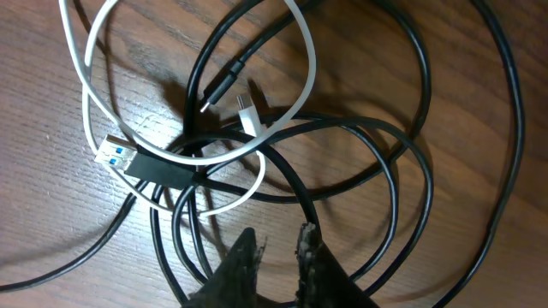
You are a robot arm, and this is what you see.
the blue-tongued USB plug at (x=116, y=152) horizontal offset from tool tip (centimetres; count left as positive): 7
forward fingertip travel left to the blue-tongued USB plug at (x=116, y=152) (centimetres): 5
